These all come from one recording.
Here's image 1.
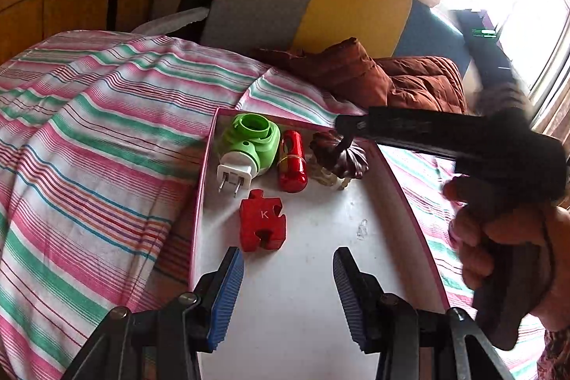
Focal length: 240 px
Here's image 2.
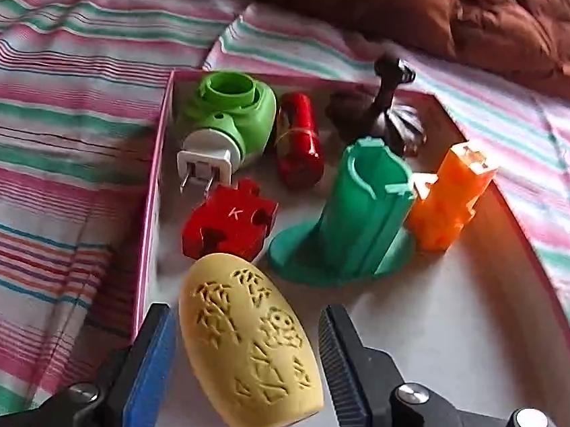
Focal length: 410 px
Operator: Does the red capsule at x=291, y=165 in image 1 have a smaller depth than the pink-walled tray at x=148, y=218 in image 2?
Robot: no
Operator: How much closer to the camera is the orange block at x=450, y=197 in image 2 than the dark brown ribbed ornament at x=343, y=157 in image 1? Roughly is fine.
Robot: 38 millimetres
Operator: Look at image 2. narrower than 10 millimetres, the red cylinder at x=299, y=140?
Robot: no
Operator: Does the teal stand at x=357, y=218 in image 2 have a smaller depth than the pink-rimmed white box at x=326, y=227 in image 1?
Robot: yes
